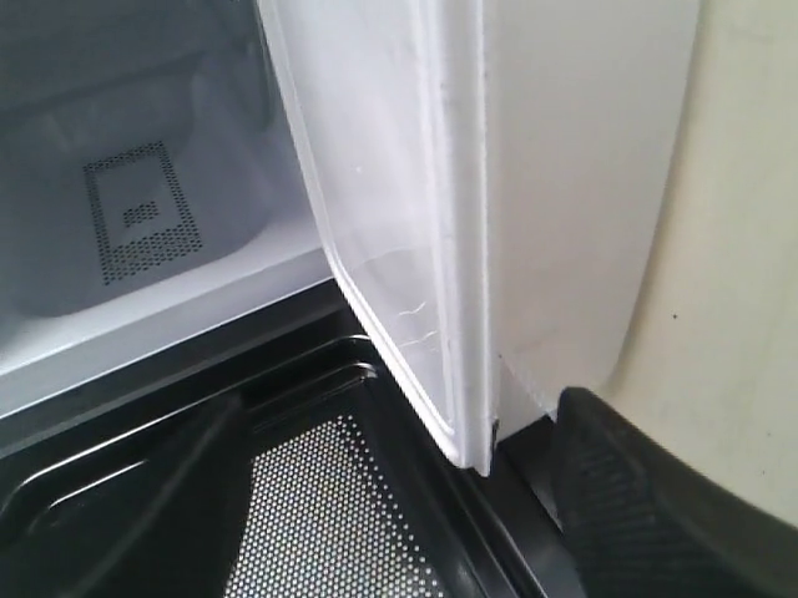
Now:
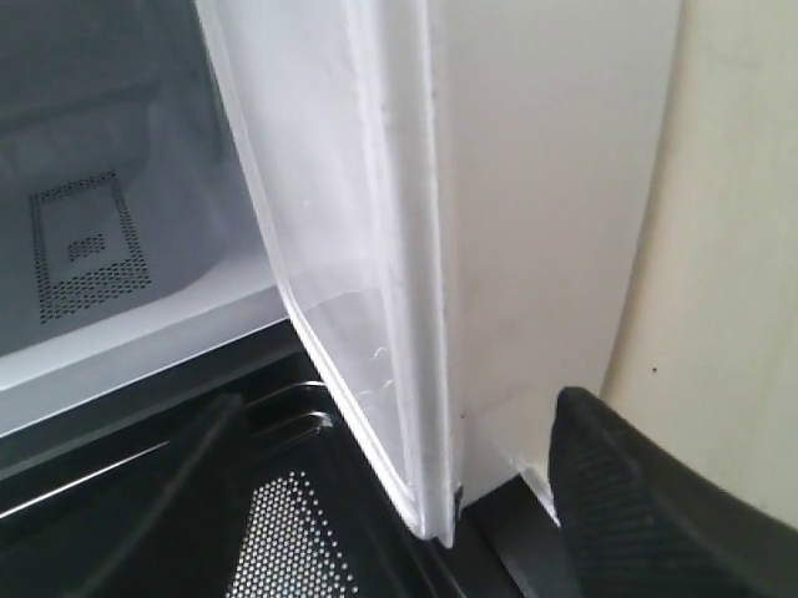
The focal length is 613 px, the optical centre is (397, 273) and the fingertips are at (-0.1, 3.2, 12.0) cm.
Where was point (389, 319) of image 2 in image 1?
[436, 270]
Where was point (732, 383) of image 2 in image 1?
[745, 325]
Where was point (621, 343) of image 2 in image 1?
[645, 293]
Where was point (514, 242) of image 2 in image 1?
[549, 200]
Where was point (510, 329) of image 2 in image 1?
[544, 279]
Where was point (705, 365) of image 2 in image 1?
[720, 310]
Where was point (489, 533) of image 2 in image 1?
[520, 467]
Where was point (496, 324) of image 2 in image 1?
[532, 274]
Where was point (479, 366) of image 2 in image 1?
[515, 312]
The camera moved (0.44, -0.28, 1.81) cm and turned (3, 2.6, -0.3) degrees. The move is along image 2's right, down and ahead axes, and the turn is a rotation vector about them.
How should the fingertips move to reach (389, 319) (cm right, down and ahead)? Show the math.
In image 1: (436, 270)
Lens distortion: small
Without the rotation = (436, 270) rotated by (-3, -2.6, 0.3) degrees = (408, 302)
Parallax in x = 408 - 389 = 19 px
Pixels from centre = 408 - 397 = 11 px
Depth = (focal length * move right - pixels from centre * move ahead) / parallax = (613 * 0.44 - 11 * 1.81) / 19 = (269.72 - 19.91) / 19 = 249.81 / 19 = 13.1 cm
Right of the camera = (x - centre x) * depth / focal length = (389 - 397) * 13.1 / 613 = -0.2 cm
Down from the camera = (y - centre y) * depth / focal length = (319 - 273) * 13.1 / 613 = 1.0 cm
From the fingertips = (right, down, depth) - fingertips = (-0.2, 1.0, 13.1) - (-0.1, 3.2, 12.0) = (-0.1, -2.2, 1.1) cm
Would the fingertips close on that exact spot? no
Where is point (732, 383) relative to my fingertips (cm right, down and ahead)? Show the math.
In image 1: (745, 325)
Lens distortion: small
Without the rotation = (745, 325) rotated by (-3, -2.6, 0.3) degrees = (711, 358)
Parallax in y = 358 - 383 = -25 px
Pixels from centre = 358 - 273 = 85 px
Depth = (focal length * move down - pixels from centre * move ahead) / parallax = (613 * (-0.28) - 85 * 1.81) / (-25) = (-171.64 - 153.85) / (-25) = -325.49 / (-25) = 13.0 cm
Right of the camera = (x - centre x) * depth / focal length = (732 - 397) * 13.0 / 613 = 7.1 cm
Down from the camera = (y - centre y) * depth / focal length = (383 - 273) * 13.0 / 613 = 2.3 cm
From the fingertips = (right, down, depth) - fingertips = (7.1, 2.3, 13.0) - (-0.1, 3.2, 12.0) = (7.2, -0.9, 1.0) cm
Would the fingertips close on that exact spot? no
